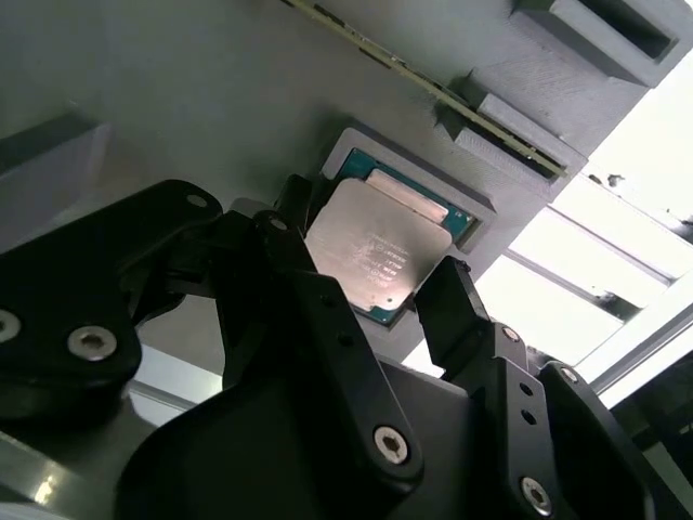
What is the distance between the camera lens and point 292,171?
0.147 metres

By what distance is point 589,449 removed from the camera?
91 millimetres

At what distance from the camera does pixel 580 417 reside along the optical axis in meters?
0.097

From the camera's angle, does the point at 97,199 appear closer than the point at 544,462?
No

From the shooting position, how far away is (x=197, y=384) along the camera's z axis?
213mm

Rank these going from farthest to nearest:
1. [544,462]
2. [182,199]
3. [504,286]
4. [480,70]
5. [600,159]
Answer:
1. [504,286]
2. [600,159]
3. [480,70]
4. [182,199]
5. [544,462]

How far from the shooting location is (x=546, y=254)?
16.8 centimetres

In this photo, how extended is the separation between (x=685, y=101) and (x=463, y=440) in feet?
0.444

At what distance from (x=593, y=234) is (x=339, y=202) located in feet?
0.333

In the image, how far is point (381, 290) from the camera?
15.4cm

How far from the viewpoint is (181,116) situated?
0.455ft

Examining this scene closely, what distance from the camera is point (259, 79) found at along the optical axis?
0.433 ft

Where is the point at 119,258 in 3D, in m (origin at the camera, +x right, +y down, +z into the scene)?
(-0.040, 0.000, 0.076)

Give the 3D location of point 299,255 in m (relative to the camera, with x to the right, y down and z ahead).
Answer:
(-0.011, -0.001, 0.103)

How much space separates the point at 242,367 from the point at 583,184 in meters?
0.133

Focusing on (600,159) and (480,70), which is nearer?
(480,70)

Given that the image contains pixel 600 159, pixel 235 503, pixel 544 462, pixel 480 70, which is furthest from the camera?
pixel 600 159

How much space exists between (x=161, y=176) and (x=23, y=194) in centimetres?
4.3

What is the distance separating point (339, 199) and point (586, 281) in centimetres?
11.2

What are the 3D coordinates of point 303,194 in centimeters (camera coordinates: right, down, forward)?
(-1.3, -2.0, 13.6)

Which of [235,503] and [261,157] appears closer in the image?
[235,503]

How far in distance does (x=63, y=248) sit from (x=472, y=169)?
0.388ft

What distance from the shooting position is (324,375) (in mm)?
70
